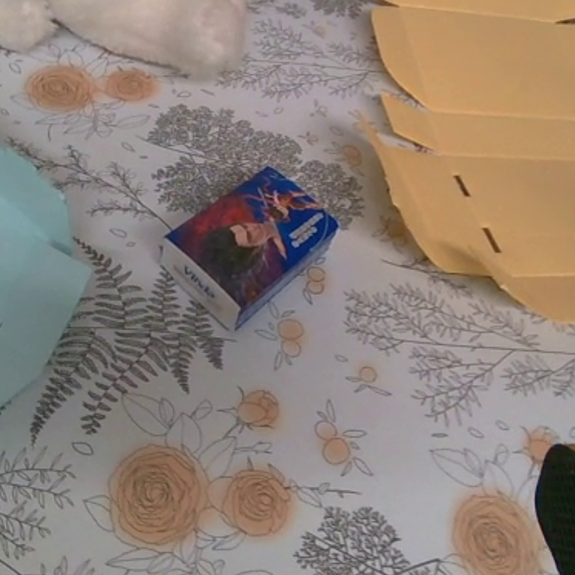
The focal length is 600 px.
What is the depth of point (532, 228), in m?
0.365
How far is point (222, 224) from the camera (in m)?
0.288
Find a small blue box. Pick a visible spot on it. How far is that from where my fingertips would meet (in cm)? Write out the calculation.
Where the fingertips would meet: pixel (249, 475), depth ≈ 9.4 cm
Small blue box: pixel (241, 247), depth ≈ 28.2 cm
Ahead = object depth - fingertip depth = 28.2 - 9.4 = 18.8 cm
Right of the fingertips ≈ 0.0 cm
Down from the fingertips ≈ -3.8 cm
Distance = sqrt(ahead^2 + right^2 + down^2) = sqrt(18.8^2 + 0.0^2 + (-3.8)^2) = 19.2 cm
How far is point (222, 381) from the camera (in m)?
0.275
